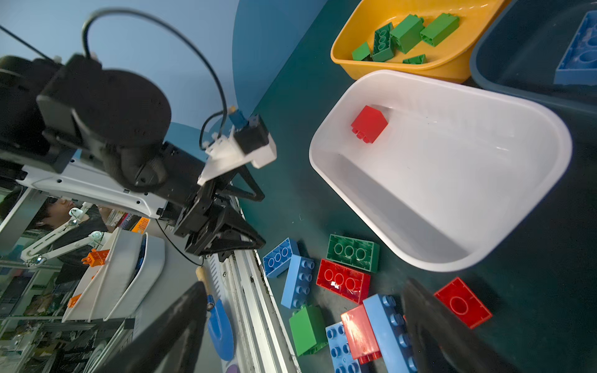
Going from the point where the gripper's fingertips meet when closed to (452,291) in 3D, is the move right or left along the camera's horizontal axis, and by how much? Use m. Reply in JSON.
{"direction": "right", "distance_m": 0.139}

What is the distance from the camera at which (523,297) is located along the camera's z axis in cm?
17.5

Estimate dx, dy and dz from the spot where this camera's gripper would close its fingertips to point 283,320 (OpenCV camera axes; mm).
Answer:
(-24, 161, 221)

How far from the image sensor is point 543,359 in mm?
158

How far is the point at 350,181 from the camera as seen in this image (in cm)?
32.6

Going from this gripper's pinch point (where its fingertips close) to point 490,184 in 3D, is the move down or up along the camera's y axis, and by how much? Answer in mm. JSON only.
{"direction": "up", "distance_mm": 37}

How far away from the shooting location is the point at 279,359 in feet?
0.972

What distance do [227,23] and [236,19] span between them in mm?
27

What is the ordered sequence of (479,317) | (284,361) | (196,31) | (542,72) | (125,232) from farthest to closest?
(125,232), (196,31), (284,361), (542,72), (479,317)

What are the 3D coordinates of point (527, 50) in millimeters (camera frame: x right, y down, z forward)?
(259, -128, 237)

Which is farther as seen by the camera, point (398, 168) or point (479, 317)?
point (398, 168)

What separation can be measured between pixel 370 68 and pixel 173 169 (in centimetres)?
30.4

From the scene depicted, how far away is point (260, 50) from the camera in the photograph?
0.667m

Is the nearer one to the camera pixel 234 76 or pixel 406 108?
pixel 406 108

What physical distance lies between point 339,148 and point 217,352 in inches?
15.55

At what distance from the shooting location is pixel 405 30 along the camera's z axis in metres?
0.339

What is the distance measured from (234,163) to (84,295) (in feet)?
2.277

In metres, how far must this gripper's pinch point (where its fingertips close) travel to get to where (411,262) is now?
0.133

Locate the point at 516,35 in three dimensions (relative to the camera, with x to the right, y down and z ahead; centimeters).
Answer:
(23.6, -13.8, 22.8)

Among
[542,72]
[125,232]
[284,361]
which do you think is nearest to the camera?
[542,72]

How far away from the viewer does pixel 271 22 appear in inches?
25.27

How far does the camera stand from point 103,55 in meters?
0.536

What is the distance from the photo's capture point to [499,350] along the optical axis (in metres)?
0.173

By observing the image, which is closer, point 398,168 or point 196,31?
point 398,168

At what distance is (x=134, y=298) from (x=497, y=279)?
86.2 cm

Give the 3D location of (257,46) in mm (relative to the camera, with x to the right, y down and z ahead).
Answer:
(-136, -366, 658)

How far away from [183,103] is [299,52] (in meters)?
0.391
